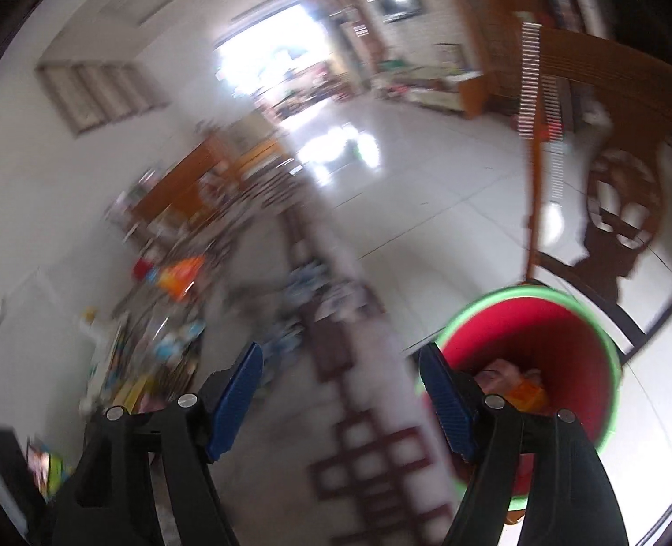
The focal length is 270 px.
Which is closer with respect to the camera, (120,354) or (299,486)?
(299,486)

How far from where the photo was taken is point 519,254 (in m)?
1.006

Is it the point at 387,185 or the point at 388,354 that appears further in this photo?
the point at 387,185

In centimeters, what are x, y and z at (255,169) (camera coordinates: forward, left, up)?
(208.0, 67.1, 86.2)

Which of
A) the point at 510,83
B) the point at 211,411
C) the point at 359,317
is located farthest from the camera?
the point at 510,83

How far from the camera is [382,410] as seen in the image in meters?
0.200

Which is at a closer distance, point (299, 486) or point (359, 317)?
point (299, 486)

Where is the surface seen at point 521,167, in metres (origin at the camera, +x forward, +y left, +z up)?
(1.297, -1.143, 0.660)

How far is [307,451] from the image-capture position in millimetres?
203

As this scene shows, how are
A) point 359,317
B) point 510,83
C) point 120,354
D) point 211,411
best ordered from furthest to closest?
point 510,83, point 120,354, point 359,317, point 211,411

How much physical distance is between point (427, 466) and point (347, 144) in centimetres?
288.1

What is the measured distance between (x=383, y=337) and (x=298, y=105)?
17.346 ft

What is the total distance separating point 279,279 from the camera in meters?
0.378

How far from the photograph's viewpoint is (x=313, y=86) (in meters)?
4.141

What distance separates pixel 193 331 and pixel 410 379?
338 millimetres

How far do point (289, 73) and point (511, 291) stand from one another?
5252 mm

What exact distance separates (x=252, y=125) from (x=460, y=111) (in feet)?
7.821

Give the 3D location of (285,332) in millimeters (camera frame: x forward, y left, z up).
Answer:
(308, 60, -70)

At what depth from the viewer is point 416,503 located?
0.444ft

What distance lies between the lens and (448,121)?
6.687 ft

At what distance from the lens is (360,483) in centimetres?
16.5

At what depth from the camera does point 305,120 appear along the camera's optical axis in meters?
4.169

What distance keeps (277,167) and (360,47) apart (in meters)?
4.198
